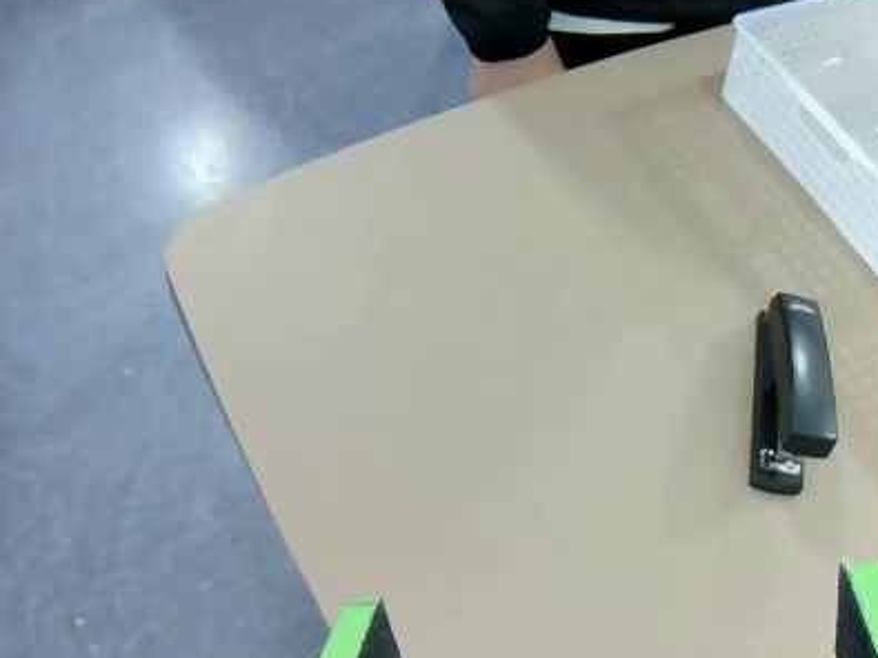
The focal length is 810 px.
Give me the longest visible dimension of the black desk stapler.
11.8cm

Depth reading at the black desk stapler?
42.2cm

